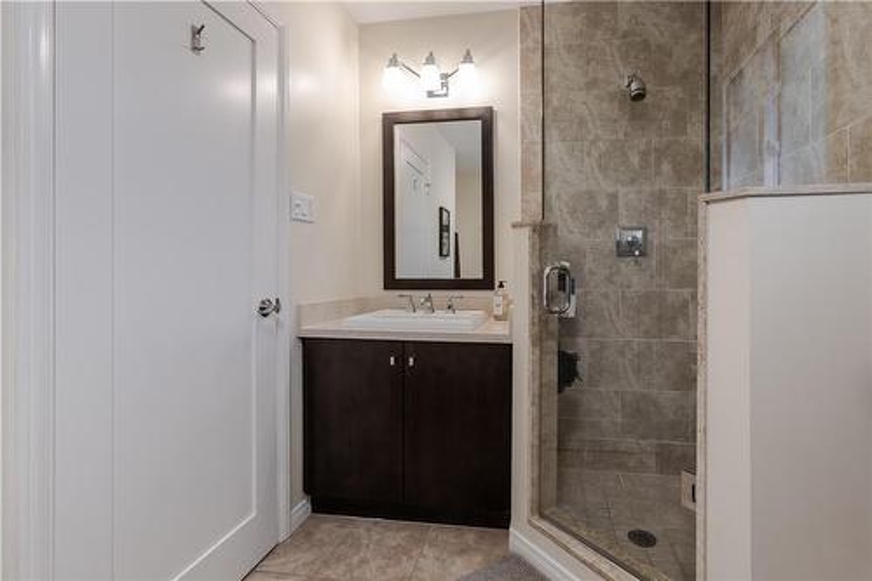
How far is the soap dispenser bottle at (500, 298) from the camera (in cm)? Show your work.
Opposite edges: (500, 280), (500, 320)
Physical size ≈ 20.0 cm
Size in pixels = 320 - 280 = 40 px
Focal length ≈ 490 px
Distance = focal length · physical size / size in pixels = 490 · 20.0 / 40 = 245.0 cm
